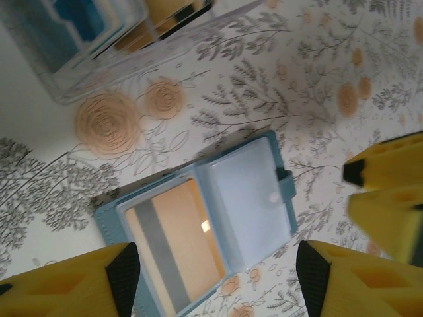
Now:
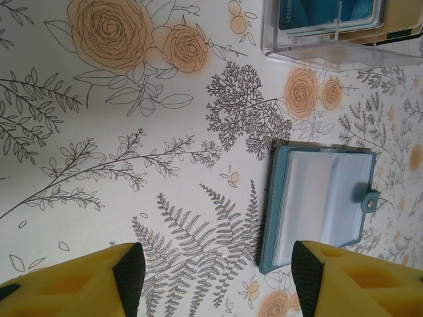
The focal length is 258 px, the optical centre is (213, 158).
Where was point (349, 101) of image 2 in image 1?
[199, 92]
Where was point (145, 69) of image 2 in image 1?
out of view
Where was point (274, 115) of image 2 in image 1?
[75, 171]
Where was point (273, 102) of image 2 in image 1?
[65, 157]
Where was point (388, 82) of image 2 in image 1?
[257, 38]
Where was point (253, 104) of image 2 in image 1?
[30, 177]
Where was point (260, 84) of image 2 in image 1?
[28, 150]
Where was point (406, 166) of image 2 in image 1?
[337, 116]
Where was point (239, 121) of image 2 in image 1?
[18, 207]
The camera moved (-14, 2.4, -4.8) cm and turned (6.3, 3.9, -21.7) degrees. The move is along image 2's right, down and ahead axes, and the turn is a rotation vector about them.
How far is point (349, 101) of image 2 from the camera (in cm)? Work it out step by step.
In image 1: (199, 92)
Lens distortion: small
With the camera's turn undone = (199, 92) rotated by (-6.3, -3.9, 21.7) degrees = (202, 117)
Parallax in x = 202 - 349 = -147 px
Pixels from centre = 202 - 213 = -11 px
Depth = (focal length * move right - pixels from centre * move ahead) / parallax = (258 * (-14) - (-11) * (-4.8)) / (-147) = (-3612 - 52.8) / (-147) = -3664.8 / (-147) = 24.9 cm
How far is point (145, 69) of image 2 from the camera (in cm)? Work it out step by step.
In image 1: out of view, so can't triangulate
Estimated depth ~ 13.9 cm
